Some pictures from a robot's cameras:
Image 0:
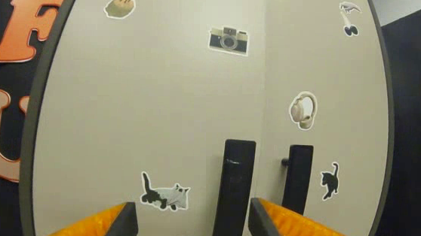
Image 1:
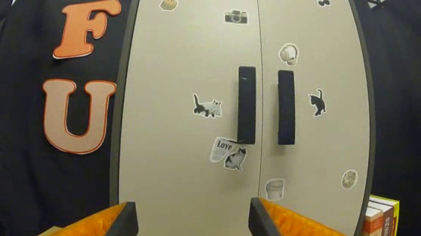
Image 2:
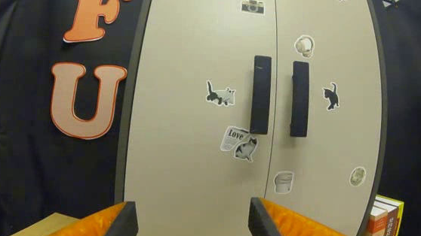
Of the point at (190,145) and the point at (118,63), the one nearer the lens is the point at (190,145).
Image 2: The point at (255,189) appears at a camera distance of 416 mm.
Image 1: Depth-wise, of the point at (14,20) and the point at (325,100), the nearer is the point at (325,100).
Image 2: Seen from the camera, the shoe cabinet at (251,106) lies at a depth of 420 mm.
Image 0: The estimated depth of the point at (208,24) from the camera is 279 mm.
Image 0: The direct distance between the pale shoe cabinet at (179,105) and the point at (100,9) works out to 175 mm.
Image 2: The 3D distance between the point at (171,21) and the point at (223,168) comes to 326 mm.
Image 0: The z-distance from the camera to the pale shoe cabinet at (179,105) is 260 mm.
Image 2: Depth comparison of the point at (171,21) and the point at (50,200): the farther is the point at (50,200).
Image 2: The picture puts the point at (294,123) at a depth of 391 mm.
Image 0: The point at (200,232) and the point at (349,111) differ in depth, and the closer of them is the point at (200,232).
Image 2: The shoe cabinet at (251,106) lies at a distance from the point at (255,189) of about 170 mm.
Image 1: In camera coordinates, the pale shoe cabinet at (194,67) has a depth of 437 mm.
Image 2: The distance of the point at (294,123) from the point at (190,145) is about 182 mm.
